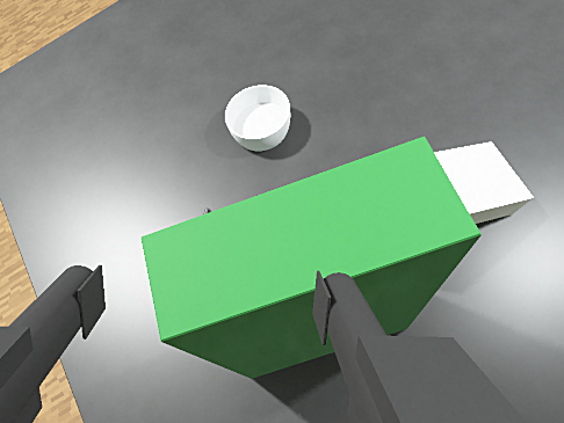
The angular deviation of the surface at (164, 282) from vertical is 90°.
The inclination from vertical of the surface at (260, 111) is 90°.
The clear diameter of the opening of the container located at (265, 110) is 76 mm.
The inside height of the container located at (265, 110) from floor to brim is 26 mm.
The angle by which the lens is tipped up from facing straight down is 27°.
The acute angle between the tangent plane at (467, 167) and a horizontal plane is 22°.
